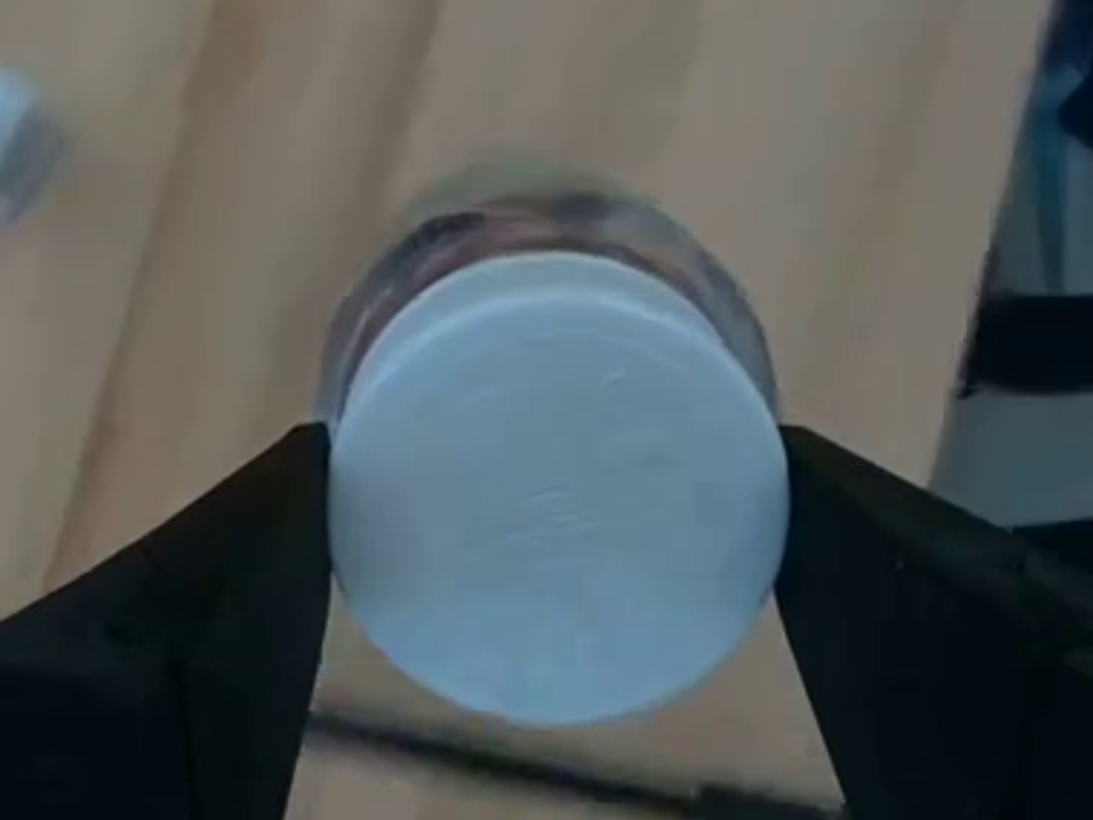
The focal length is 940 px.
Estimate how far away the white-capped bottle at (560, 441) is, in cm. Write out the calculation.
Physical size ~ 4.4 cm
Edges: (335, 459), (774, 424)
Apparent size = sqrt((774 - 335)**2 + (459 - 424)**2) = 440 px
Distance = focal length * physical size / apparent size = 940 * 4.4 / 440 = 9.4 cm
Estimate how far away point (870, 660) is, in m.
0.079
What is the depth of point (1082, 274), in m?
1.297
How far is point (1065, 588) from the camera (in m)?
0.068
